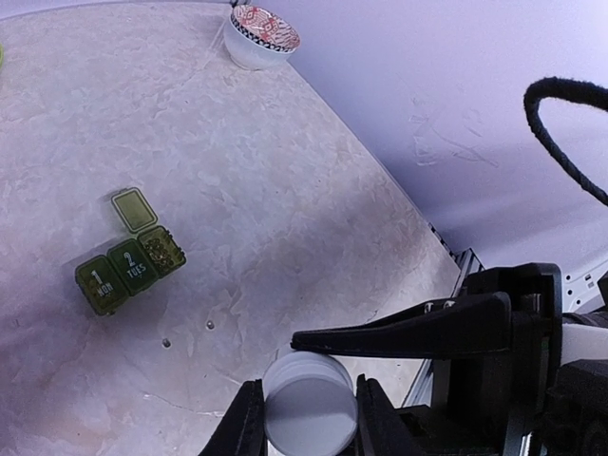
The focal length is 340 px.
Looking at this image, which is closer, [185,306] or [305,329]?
[185,306]

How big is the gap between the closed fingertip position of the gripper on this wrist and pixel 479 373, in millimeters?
74

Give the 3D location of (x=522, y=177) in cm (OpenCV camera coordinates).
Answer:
(38.5, -9.1, 50.6)

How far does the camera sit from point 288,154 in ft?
1.442

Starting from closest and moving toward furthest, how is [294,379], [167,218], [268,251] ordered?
[294,379]
[167,218]
[268,251]

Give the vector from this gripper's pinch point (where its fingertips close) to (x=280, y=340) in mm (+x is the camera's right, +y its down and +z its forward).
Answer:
(-24, 53, 206)

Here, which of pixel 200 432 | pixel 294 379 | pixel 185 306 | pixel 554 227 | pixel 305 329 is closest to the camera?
pixel 294 379

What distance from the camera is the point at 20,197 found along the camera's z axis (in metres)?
0.215

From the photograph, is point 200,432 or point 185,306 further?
point 185,306

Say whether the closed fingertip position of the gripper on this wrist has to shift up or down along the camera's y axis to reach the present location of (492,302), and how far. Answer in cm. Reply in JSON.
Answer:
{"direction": "up", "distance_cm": 2.5}

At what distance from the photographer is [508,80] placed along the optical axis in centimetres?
45.0

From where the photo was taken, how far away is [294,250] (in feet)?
1.192

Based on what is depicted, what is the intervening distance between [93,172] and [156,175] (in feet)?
0.211

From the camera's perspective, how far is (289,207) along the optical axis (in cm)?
39.1

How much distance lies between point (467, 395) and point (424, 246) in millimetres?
419

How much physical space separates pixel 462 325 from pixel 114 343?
0.769ft

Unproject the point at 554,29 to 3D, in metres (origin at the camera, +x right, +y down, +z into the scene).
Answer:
(0.396, -0.316, 0.362)

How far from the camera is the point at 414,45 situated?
51.5 cm

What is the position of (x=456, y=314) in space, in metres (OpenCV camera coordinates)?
(0.052, 0.030, 0.105)

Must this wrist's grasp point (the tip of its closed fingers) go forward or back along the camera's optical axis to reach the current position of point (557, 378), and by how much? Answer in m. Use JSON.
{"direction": "back", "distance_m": 0.025}

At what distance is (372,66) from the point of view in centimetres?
57.5

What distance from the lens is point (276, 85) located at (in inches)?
20.29

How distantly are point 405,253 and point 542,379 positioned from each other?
1.290 ft

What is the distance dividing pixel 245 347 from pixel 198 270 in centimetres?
8.0

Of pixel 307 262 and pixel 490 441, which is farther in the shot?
pixel 307 262

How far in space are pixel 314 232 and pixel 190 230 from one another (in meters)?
0.150

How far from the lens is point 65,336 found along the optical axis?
195 millimetres
